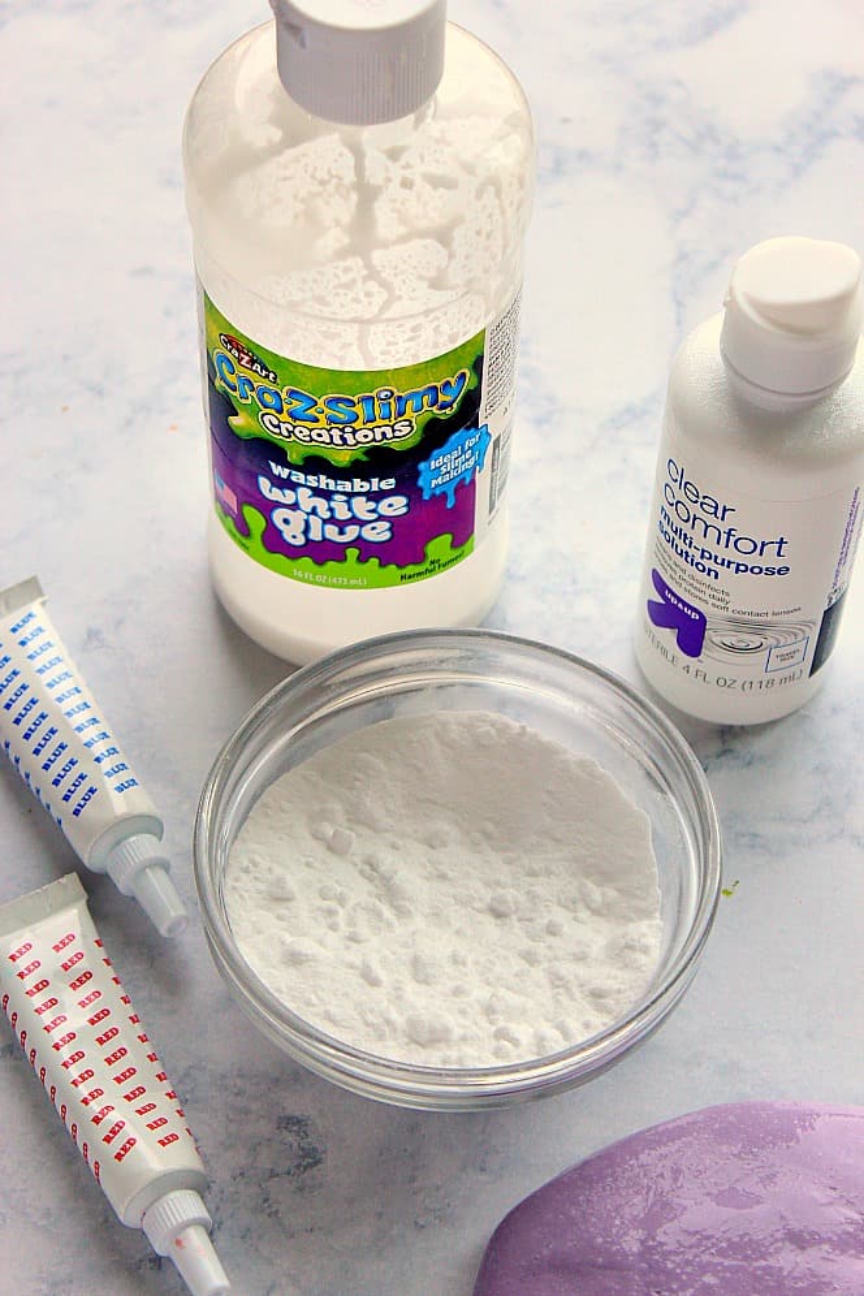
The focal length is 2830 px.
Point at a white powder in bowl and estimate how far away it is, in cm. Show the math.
Position in the image: (448, 891)
Edge pixels: (229, 872), (659, 911)
Size in pixels = sqrt((659 - 229)^2 + (911 - 872)^2) = 432 px
True size ≈ 9.5 cm
Depth = focal length * true size / size in pixels = 2830 * 9.5 / 432 = 62.2 cm
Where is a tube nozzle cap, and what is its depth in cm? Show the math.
Position in the image: (147, 881)
Edge pixels: (124, 842), (178, 932)
Size in pixels = sqrt((178 - 124)^2 + (932 - 842)^2) = 105 px
True size ≈ 2.4 cm
Depth = focal length * true size / size in pixels = 2830 * 2.4 / 105 = 64.7 cm
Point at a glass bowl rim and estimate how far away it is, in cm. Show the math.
Position in the image: (415, 1074)
Edge pixels: (193, 859), (704, 945)
Size in pixels = sqrt((704 - 193)^2 + (945 - 859)^2) = 518 px
True size ≈ 10.9 cm
Depth = focal length * true size / size in pixels = 2830 * 10.9 / 518 = 59.6 cm
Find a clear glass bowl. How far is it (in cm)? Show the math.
Position in the image: (534, 704)
Edge pixels: (202, 798), (717, 860)
Size in pixels = sqrt((717 - 202)^2 + (860 - 798)^2) = 519 px
True size ≈ 11.8 cm
Depth = focal length * true size / size in pixels = 2830 * 11.8 / 519 = 64.3 cm
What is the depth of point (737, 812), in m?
0.665
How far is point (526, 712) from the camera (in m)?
0.672
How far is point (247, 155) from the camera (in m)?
0.598
